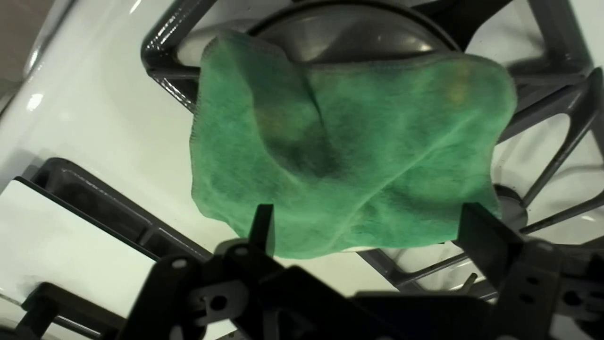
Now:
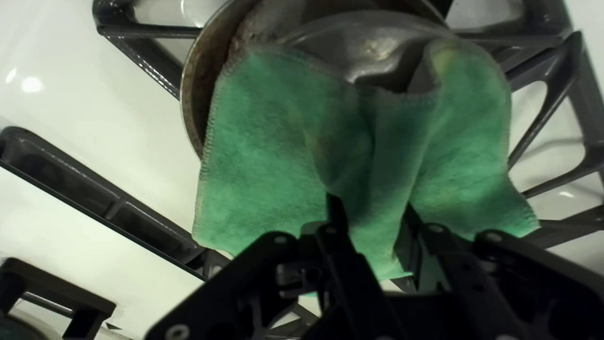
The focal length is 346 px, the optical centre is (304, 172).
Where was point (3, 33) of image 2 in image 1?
[55, 74]
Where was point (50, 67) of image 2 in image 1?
[96, 104]
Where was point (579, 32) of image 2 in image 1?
[599, 68]
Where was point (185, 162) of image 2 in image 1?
hidden
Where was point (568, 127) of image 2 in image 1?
[589, 156]
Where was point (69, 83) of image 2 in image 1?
[112, 118]
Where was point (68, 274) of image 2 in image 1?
[97, 297]
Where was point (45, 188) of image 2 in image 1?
[84, 216]
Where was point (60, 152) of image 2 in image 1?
[98, 181]
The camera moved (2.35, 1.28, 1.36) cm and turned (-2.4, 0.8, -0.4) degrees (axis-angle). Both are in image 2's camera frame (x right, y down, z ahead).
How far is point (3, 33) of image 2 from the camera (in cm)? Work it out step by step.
Same point in image 1: (55, 74)
Lens distortion: small
Without the rotation = (55, 74) rotated by (2.4, -0.8, 0.4) degrees = (45, 55)
Shift in x = 45 - 3 = 42 px
Pixels from centre = 45 - 304 = -259 px
Depth = (focal length * move right - pixels from centre * move ahead) / shift = (346 * 2.35 - (-259) * 1.36) / 42 = (813.1 - (-352.24)) / 42 = 1165.34 / 42 = 27.7 cm
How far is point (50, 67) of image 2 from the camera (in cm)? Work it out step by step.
Same point in image 1: (96, 104)
Lens distortion: small
Without the rotation = (96, 104) rotated by (2.4, -0.8, 0.4) degrees = (88, 87)
Shift in x = 88 - 50 = 38 px
Pixels from centre = 88 - 304 = -216 px
Depth = (focal length * move right - pixels from centre * move ahead) / shift = (346 * 2.35 - (-216) * 1.36) / 38 = (813.1 - (-293.76)) / 38 = 1106.86 / 38 = 29.1 cm
